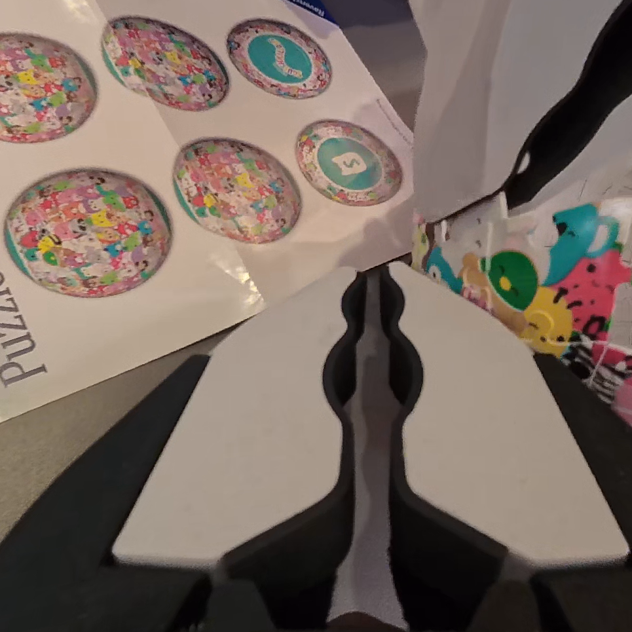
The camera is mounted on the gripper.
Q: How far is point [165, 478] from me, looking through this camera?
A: Maybe 0.076 meters.
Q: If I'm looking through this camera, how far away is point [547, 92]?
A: It's 0.091 meters away.
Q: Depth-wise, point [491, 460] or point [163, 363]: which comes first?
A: Pretty sure it's point [491, 460].
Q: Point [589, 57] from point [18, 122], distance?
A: approx 0.171 meters
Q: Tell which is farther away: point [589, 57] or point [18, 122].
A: The farther one is point [18, 122].
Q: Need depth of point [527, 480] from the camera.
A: It's about 0.069 meters away.
